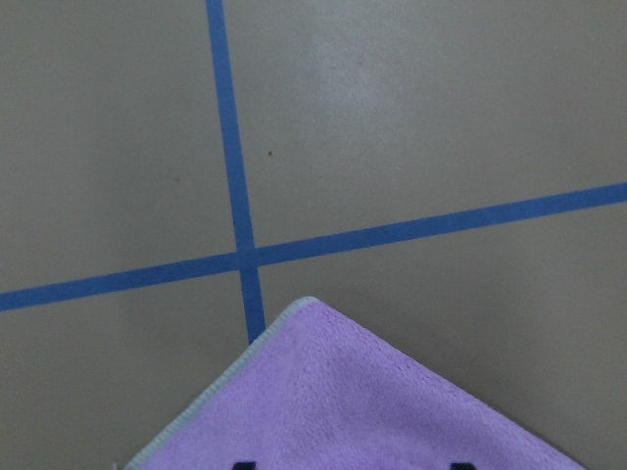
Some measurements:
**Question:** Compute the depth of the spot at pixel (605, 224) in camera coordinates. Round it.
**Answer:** It's 24 centimetres away.

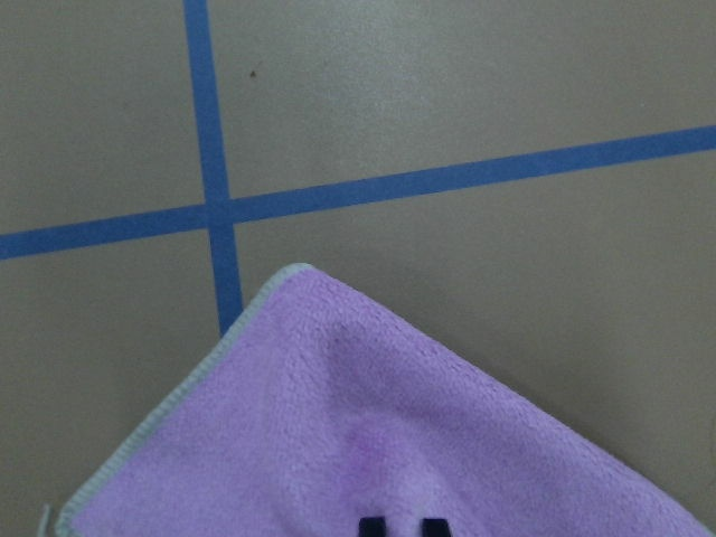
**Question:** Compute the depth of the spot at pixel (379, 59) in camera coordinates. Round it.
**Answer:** It's 22 centimetres away.

